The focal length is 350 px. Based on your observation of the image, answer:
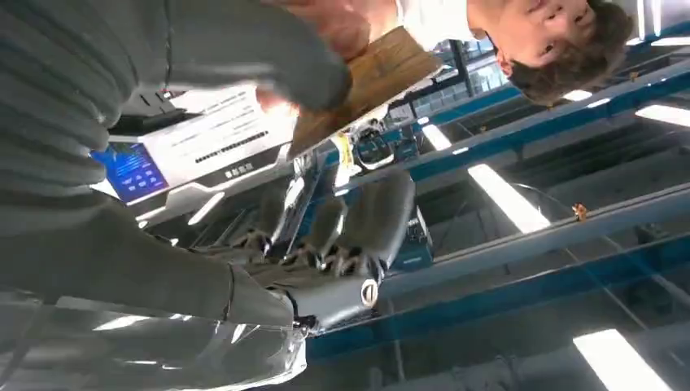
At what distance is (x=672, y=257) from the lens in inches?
80.07

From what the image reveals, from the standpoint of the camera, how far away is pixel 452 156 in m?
4.186

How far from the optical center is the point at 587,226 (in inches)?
90.00

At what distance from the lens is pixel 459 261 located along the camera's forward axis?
2.470 meters

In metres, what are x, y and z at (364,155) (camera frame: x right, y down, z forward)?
(0.121, -0.262, 2.205)

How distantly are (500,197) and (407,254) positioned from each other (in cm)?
116.6

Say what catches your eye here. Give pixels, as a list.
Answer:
- card [382, 70]

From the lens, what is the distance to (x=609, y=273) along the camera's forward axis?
2.106m

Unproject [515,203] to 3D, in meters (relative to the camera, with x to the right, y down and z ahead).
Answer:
(1.322, 0.040, 2.731)

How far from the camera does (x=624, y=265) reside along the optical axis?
208.5 centimetres

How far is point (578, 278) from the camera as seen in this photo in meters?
2.135

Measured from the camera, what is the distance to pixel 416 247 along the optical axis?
225.8 centimetres
